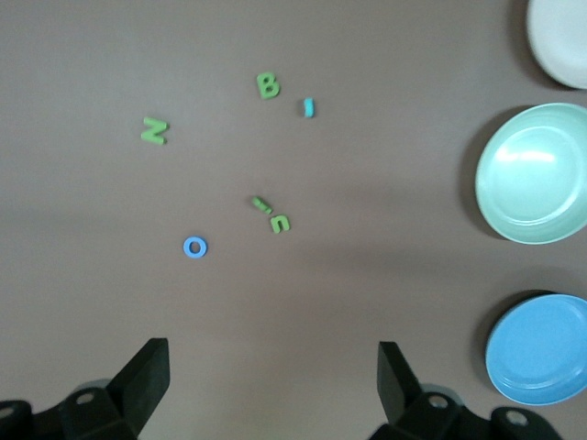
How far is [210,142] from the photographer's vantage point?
1.660 feet

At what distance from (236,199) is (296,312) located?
0.659 feet

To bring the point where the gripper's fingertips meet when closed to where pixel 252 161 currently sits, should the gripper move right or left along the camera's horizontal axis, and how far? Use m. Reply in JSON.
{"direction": "left", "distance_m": 0.053}

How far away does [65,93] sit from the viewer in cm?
48.4

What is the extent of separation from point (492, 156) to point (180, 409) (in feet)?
2.086

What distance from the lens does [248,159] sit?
1.683 feet

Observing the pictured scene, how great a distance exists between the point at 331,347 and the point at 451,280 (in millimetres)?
221

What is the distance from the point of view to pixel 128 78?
0.484 metres

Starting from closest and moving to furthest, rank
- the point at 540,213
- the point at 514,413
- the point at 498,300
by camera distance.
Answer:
the point at 514,413 → the point at 540,213 → the point at 498,300

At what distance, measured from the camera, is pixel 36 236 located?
1.710 feet

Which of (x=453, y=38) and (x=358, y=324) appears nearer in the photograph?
(x=453, y=38)

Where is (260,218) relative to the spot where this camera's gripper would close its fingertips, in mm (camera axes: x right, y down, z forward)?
(-44, -70, 367)

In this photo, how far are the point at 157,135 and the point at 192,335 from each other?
1.023 feet

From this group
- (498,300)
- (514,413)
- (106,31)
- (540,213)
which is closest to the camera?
(514,413)

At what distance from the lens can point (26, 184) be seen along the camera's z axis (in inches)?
19.92

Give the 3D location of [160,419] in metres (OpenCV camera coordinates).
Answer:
(-0.229, 0.328, 0.591)

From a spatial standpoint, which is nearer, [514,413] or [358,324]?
[514,413]

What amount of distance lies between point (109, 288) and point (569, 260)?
0.726 meters

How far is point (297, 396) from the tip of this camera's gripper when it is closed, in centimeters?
48.6

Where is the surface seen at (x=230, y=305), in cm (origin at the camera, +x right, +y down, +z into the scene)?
(-10.3, 12.8, 55.6)

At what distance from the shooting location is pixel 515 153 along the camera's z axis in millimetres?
522

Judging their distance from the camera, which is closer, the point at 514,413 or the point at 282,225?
the point at 514,413

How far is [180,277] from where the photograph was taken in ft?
1.784

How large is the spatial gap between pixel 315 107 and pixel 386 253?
244 mm

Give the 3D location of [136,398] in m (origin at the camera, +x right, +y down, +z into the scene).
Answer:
(-0.056, 0.061, 0.124)

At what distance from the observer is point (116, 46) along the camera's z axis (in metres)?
0.475

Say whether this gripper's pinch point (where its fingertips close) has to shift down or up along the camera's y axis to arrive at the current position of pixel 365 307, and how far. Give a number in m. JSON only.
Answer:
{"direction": "down", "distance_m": 0.071}
